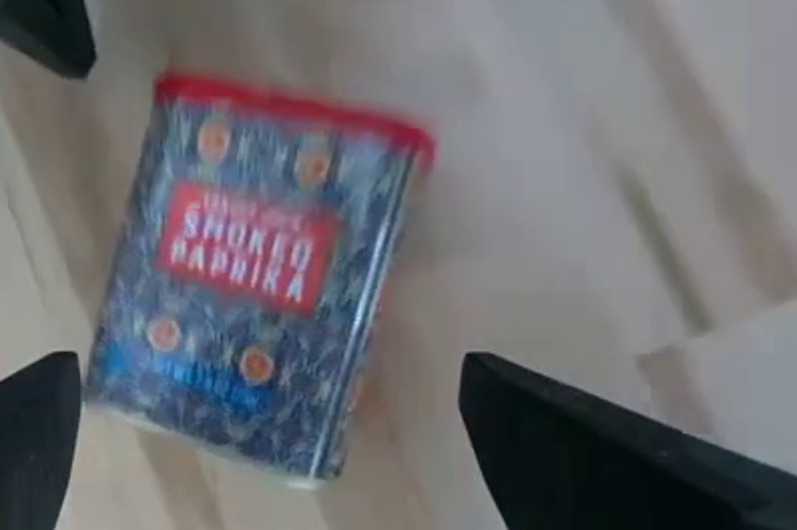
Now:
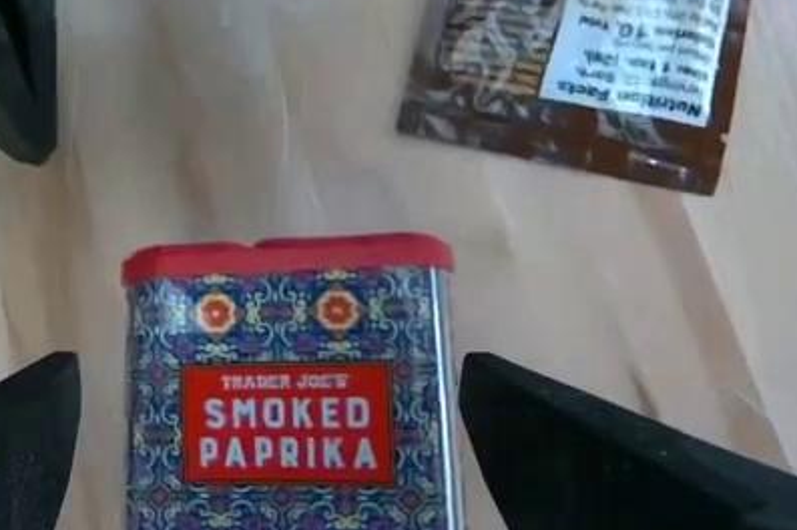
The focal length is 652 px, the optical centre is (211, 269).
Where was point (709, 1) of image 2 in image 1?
out of view
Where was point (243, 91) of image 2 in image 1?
out of view
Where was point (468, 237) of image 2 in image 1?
[442, 73]
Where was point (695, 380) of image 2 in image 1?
[678, 159]
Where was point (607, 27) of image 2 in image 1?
out of view
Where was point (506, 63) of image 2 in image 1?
out of view
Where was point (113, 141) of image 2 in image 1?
[111, 60]
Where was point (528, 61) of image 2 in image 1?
out of view
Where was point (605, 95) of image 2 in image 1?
out of view
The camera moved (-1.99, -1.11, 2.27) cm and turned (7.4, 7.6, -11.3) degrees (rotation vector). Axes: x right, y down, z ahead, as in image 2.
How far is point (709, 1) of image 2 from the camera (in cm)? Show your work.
Match in image 1: out of view, so can't triangulate
Depth by eye ≈ 16.4 cm
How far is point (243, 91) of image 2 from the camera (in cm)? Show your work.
Match in image 1: out of view, so can't triangulate
Depth by eye ≈ 18.1 cm
